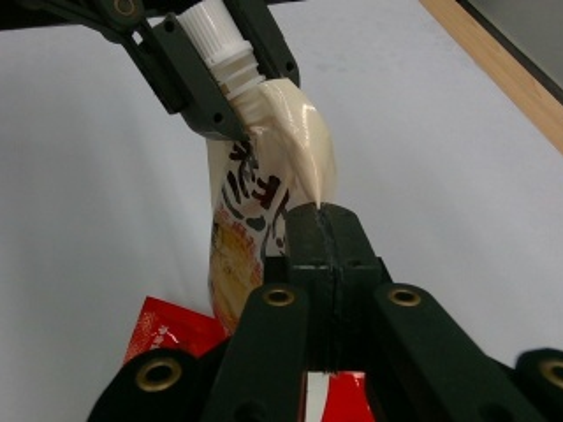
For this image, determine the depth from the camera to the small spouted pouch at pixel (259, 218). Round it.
I'd estimate 12 cm.
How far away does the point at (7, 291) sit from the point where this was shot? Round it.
About 25 cm.
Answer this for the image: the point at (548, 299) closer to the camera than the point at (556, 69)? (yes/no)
Yes
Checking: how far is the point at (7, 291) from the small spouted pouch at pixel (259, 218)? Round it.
My estimate is 22 cm.
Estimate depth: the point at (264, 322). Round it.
The camera is 6 cm from the point at (264, 322).
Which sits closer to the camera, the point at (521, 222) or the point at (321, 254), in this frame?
The nearer one is the point at (321, 254).
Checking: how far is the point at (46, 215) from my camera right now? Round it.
Somewhere near 28 cm.
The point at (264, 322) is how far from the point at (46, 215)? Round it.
roughly 28 cm
